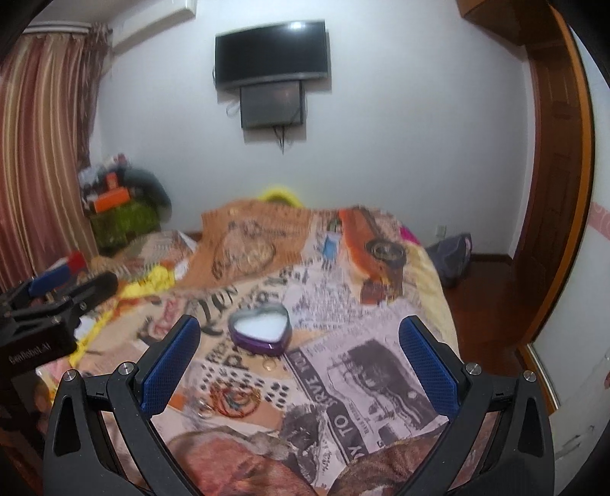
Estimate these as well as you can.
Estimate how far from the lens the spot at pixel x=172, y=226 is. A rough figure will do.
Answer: approx. 176 centimeters
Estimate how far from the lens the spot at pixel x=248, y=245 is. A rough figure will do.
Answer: approx. 75 centimeters
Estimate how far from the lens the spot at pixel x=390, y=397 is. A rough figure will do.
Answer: approx. 23 centimeters
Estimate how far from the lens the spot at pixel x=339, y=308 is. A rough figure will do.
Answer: approx. 42 centimeters
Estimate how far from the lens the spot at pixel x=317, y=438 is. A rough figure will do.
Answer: approx. 18 centimeters
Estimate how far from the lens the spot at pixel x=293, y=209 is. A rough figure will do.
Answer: approx. 97 centimeters
